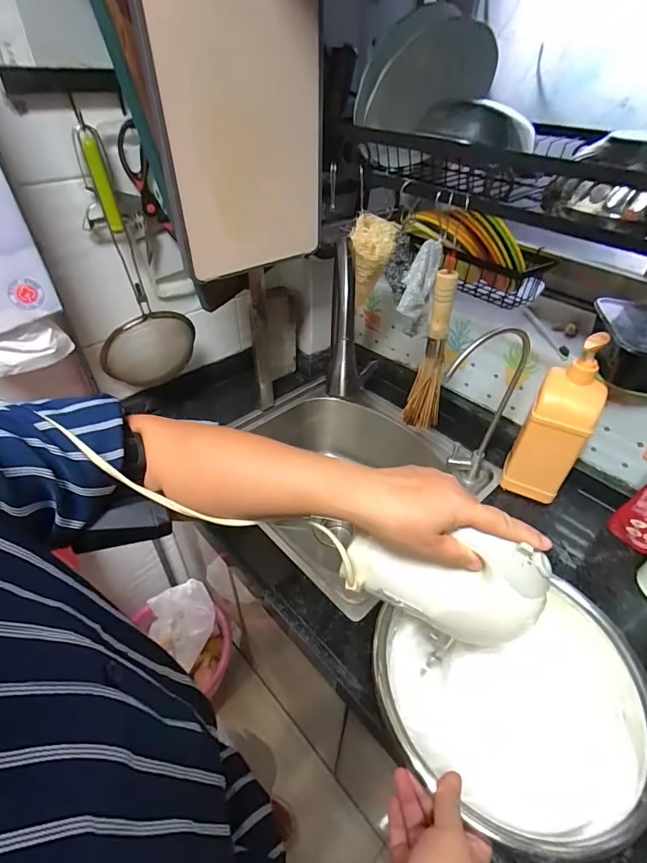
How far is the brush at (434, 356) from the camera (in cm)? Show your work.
Edges: (447, 254), (422, 428)
Actual span parallel to the image plane ≈ 26.2 cm
Span in the image = √((447 - 422)² + (428 - 254)²) = 176 px
Focal length ≈ 420 px
Depth = focal length × actual span / span in the image = 420 × 26.2 / 176 = 62.5 cm
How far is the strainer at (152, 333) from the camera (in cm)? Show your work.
Edges: (95, 130), (124, 384)
Actual span parallel to the image plane ≈ 41.5 cm
Span in the image = √((124 - 95)² + (384 - 130)²) = 256 px
Depth = focal length × actual span / span in the image = 420 × 41.5 / 256 = 68.1 cm
